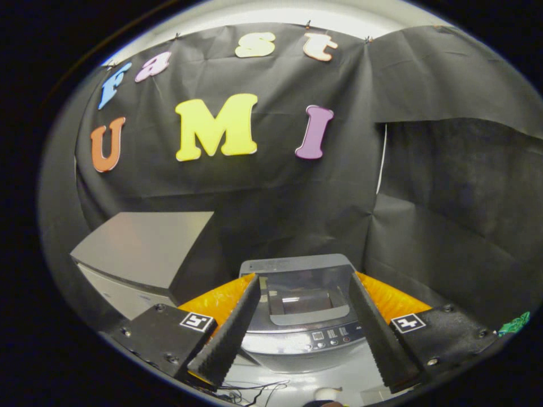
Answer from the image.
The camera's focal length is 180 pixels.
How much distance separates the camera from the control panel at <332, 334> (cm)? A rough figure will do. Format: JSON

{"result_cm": 29}

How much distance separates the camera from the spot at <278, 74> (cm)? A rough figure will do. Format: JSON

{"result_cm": 60}

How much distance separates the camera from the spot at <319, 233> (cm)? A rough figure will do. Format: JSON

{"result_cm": 94}

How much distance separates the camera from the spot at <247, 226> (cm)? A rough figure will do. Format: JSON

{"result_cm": 88}

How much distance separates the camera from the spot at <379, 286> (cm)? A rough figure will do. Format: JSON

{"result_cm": 10}

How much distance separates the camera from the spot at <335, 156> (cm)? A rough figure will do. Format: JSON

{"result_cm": 80}

